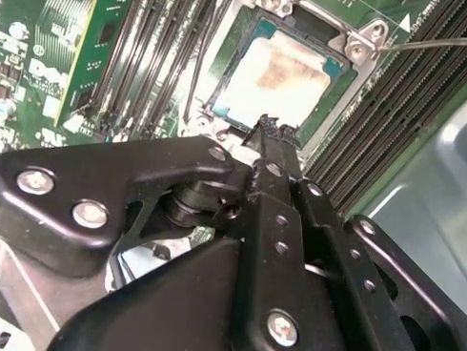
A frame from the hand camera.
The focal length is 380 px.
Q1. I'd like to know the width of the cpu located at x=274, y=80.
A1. roughly 4 centimetres

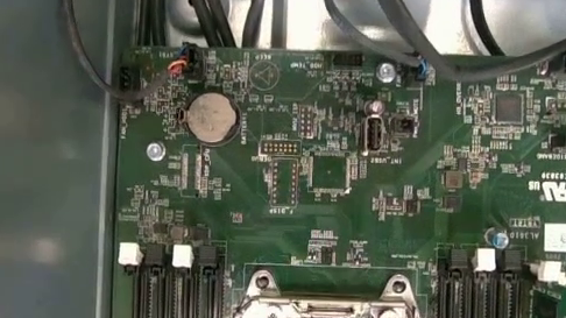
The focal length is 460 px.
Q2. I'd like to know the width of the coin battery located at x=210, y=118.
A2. roughly 2 centimetres

